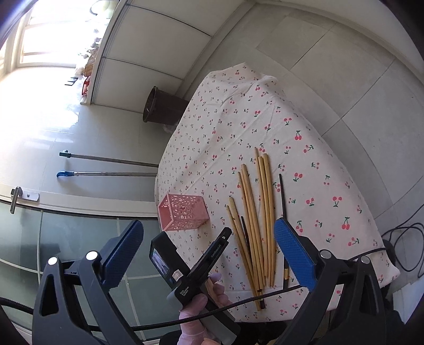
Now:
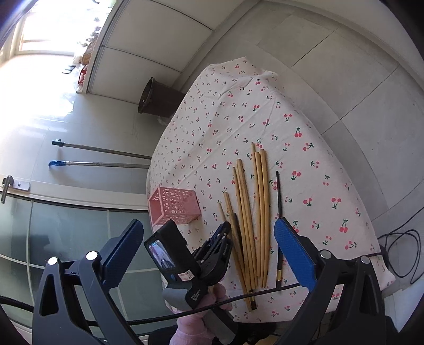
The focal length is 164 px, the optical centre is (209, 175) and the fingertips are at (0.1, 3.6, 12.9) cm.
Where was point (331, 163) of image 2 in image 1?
[331, 163]
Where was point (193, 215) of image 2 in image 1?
[201, 219]
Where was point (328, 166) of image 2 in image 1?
[328, 166]
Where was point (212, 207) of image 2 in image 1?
[219, 211]
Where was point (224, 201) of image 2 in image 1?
[230, 205]
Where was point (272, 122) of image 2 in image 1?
[273, 126]
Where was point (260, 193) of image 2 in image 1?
[264, 195]
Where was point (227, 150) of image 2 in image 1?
[232, 156]
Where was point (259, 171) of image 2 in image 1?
[263, 175]
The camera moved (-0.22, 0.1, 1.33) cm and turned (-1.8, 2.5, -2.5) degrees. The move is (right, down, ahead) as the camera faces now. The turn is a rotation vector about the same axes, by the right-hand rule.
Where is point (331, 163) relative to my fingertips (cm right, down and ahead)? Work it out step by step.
In image 1: (331, 163)
Lens distortion: noticeable, but triangulation still works here
With the camera's turn undone = (331, 163) rotated by (1.8, -2.5, 2.5) degrees = (321, 163)
Parallax in x = 321 - 331 = -10 px
Pixels from centre = 321 - 209 = 112 px
Depth = (focal length × move right - pixels from centre × move ahead) / parallax = (164 × (-0.22) - 112 × 1.33) / (-10) = (-36.08 - 148.96) / (-10) = -185.04 / (-10) = 18.5 cm
Right of the camera ≈ 17.5 cm
Down from the camera ≈ -1.7 cm
Offset = (right, down, depth) - fingertips = (17.5, -1.7, 18.5) - (0.1, 3.6, 12.9) = (17.4, -5.3, 5.6) cm
Between the fingers? no
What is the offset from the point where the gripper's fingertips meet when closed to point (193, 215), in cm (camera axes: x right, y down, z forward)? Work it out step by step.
In image 1: (201, 219)
Lens distortion: small
With the camera's turn undone = (201, 219) rotated by (1.8, -2.5, 2.5) degrees = (192, 213)
Parallax in y = 213 - 215 = -2 px, too small to triangulate
Depth ≈ 37.1 cm
Right of the camera ≈ -3.7 cm
Down from the camera ≈ 9.2 cm
Offset = (right, down, depth) - fingertips = (-3.7, 9.2, 37.1) - (0.1, 3.6, 12.9) = (-3.8, 5.6, 24.2) cm
Between the fingers? no
